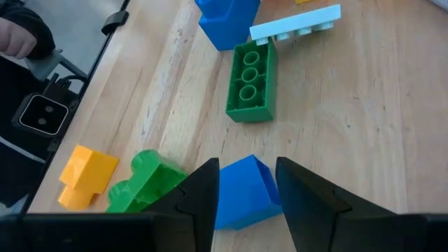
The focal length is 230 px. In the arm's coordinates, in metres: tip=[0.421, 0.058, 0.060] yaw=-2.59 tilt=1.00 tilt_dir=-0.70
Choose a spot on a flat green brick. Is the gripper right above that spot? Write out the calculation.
Flat green brick: at (250, 80)
Going straight down, the gripper lands at: (262, 179)
Offset right in the image ≈ -0.005 m
Offset up in the image ≈ 0.085 m
Image right, in the arm's axes = (cos(yaw), sin(yaw)) = (cos(-2.59), sin(-2.59)) = (-0.852, -0.524)
Image up, in the arm's axes = (-sin(yaw), cos(yaw)) = (0.524, -0.852)
Move = offset right × image right + offset up × image up = -0.005 × (-0.852, -0.524) + 0.085 × (0.524, -0.852) = (0.049, -0.070) m
Target = tip + move = (0.421, 0.058) + (0.049, -0.070) = (0.470, -0.012) m
Distance to move = √(0.049² + (-0.070)²) = 0.085 m
Lined up (within 0.02 m)? 0.085 ≥ 0.02, so no
